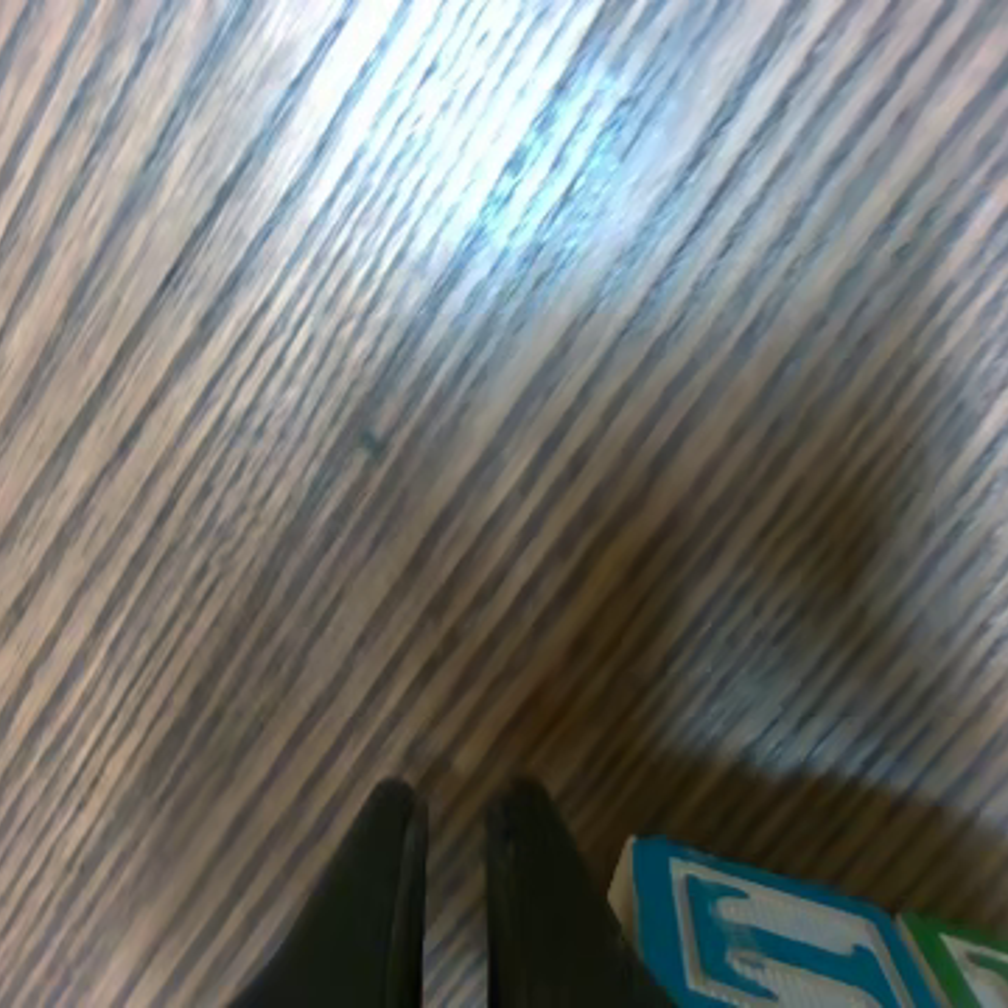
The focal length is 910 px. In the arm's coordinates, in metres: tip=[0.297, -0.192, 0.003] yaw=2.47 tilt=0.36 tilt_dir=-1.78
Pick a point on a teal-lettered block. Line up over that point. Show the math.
Teal-lettered block: pixel (975, 961)
Where the gripper would land: (454, 783)
Error right in the picture ~ 0.056 m
Error up in the picture ~ -0.012 m
Picture right, in the arm's axes = (cos(yaw), sin(yaw)) = (cos(2.47), sin(2.47)) = (-0.783, 0.622)
Picture up, in the arm's axes = (-sin(yaw), cos(yaw)) = (-0.622, -0.783)
Move = error right * picture right + error up * picture up = 0.056 * (-0.783, 0.622) + (-0.012) * (-0.622, -0.783) = (-0.036, 0.044) m
Goal = tip + move = (0.297, -0.192) + (-0.036, 0.044) = (0.261, -0.148) m
Length of the move = sqrt((-0.036)**2 + 0.044**2) = 0.057 m
Lined up before moving (within 0.02 m)? 0.057 >= 0.02, so no
